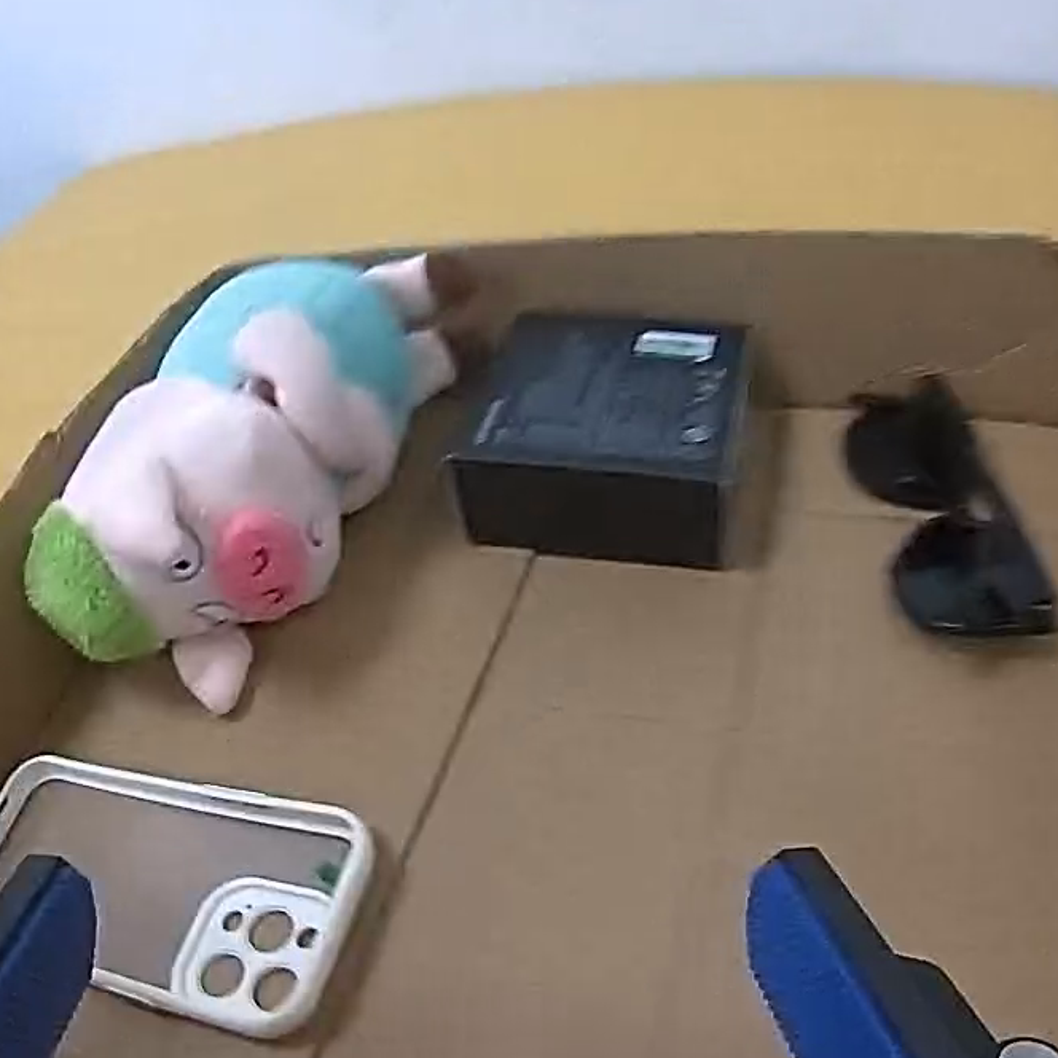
Prompt: After mirroring the image top-to-bottom, is the pig plush on the left or right side?
Response: left

Prompt: If the photo were rotated 360 degrees, which side would the pig plush end up on, right or left?
Response: left

Prompt: If the two vertical halves of the frame changed places, would the part of the shallow cardboard tray near (735,765) be found to the left of the centre line?
Response: yes

